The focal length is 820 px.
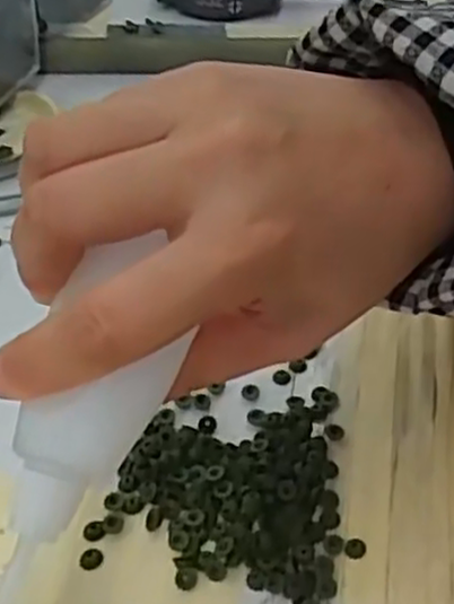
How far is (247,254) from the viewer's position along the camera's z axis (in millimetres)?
193

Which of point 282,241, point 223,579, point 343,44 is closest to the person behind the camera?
point 282,241

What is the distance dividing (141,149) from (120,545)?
5.76 inches

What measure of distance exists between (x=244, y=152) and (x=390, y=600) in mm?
160

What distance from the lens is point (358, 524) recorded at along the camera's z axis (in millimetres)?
286

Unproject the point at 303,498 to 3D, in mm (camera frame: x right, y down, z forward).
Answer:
(27, 68, 286)

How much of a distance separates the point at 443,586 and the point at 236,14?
409 mm

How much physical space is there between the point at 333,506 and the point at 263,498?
0.083ft

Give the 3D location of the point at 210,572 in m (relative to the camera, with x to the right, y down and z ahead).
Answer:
(-0.004, 0.089, 0.276)

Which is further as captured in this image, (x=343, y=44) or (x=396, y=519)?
(x=396, y=519)

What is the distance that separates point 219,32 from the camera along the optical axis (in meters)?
0.48

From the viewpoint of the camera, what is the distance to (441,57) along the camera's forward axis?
0.21 meters

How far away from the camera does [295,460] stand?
0.30 metres

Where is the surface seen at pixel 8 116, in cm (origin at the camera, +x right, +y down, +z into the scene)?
(-11.9, -10.3, 47.2)

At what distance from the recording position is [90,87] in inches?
19.62

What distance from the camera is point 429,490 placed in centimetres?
29.5

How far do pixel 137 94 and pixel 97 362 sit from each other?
0.07 m

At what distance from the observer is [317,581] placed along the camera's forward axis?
0.889 ft

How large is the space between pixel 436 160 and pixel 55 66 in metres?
0.34

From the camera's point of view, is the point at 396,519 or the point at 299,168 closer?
the point at 299,168

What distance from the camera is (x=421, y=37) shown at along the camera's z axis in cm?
21.3

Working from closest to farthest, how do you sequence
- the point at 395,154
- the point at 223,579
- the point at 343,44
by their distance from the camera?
the point at 395,154 < the point at 343,44 < the point at 223,579

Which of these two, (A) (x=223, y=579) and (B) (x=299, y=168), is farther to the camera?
(A) (x=223, y=579)
